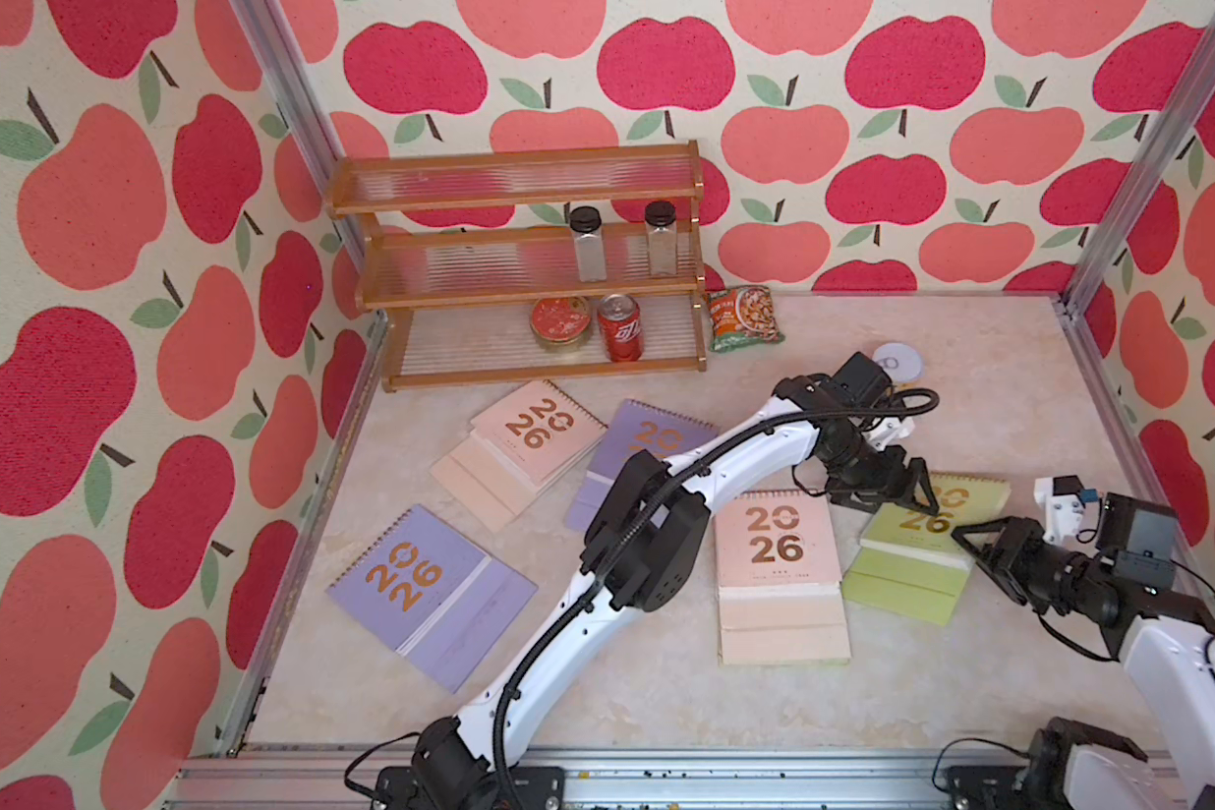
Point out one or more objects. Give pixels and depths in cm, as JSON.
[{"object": "red soda can", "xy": [621, 321], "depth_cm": 104.8}, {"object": "green orange snack packet", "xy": [740, 316], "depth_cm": 116.8}, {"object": "flat red tin can", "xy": [556, 323], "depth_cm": 113.0}, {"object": "wooden three-tier shelf rack", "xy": [504, 266], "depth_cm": 118.4}]
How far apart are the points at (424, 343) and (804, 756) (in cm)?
82.0
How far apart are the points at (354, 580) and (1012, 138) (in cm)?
108.0
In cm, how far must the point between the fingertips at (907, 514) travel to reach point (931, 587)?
11.7
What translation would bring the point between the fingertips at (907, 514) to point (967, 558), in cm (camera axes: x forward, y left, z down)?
-12.0, -3.2, 2.5
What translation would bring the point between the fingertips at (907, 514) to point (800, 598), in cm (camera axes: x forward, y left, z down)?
-5.2, 14.6, 9.1
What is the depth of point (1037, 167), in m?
1.08
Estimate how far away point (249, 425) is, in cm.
88.5
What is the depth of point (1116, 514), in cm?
69.4
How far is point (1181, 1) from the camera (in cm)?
89.2
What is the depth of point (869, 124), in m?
1.03
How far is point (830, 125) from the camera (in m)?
1.03
